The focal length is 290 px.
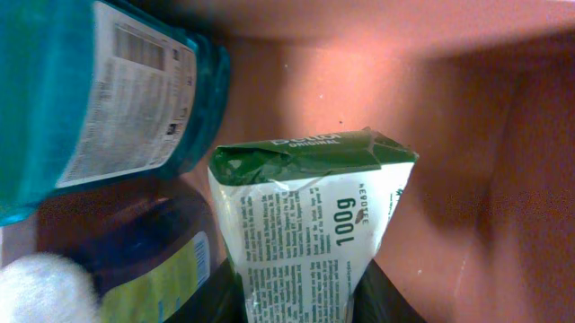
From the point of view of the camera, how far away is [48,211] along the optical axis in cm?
11.8

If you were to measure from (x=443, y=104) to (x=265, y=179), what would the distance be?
4.95 inches

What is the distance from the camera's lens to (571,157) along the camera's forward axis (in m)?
0.098

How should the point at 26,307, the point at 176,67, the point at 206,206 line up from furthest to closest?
the point at 206,206 > the point at 176,67 > the point at 26,307

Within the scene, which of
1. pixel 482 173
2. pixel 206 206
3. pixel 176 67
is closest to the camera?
pixel 176 67

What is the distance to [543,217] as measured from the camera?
10.6 centimetres

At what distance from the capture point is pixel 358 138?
7.6 centimetres

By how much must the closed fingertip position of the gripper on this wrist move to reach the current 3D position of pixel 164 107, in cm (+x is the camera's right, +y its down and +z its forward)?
(-4.9, -5.7, 2.4)

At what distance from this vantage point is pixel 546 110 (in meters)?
0.118

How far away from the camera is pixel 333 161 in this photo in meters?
0.069

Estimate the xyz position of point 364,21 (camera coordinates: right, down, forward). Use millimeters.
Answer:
(30, -52, 109)

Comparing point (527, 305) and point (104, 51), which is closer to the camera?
point (104, 51)

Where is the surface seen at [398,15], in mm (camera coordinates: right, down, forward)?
(38, -48, 96)

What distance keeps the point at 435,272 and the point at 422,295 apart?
0.051ft

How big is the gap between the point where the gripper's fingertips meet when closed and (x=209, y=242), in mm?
90

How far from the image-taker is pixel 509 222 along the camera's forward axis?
12.7 cm

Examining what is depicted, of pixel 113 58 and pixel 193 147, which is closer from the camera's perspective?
pixel 113 58

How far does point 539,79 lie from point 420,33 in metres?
0.063

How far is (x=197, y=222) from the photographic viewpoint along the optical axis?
168mm

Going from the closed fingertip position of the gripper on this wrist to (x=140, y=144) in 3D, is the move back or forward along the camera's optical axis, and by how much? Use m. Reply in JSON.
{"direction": "forward", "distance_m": 0.021}

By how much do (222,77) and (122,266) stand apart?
4.06 inches

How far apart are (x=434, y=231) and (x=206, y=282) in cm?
13.3

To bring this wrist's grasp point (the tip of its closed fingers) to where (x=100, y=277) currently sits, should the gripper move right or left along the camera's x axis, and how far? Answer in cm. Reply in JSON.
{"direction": "left", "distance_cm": 6.5}

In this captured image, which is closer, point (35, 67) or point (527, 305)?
point (35, 67)

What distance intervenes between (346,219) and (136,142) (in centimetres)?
8.6

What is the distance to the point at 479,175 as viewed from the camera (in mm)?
151

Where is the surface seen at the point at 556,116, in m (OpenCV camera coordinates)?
(0.104, -0.017, 0.111)
